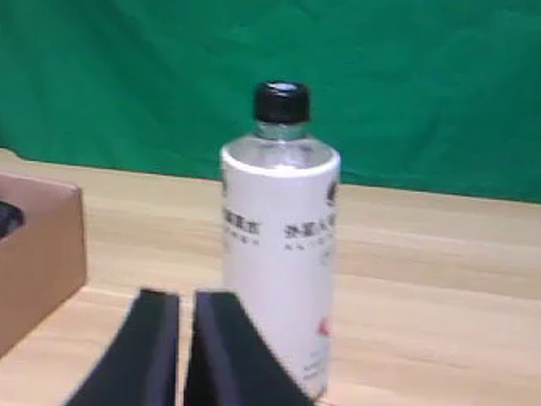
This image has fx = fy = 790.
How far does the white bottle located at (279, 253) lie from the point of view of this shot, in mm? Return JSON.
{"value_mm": 434}

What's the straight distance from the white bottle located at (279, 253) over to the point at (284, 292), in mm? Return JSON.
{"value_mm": 25}

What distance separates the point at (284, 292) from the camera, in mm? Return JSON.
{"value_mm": 444}

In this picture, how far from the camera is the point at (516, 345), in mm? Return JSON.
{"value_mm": 557}

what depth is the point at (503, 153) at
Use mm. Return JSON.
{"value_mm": 978}

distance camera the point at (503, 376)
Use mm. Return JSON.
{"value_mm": 524}

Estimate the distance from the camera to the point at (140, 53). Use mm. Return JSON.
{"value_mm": 1015}

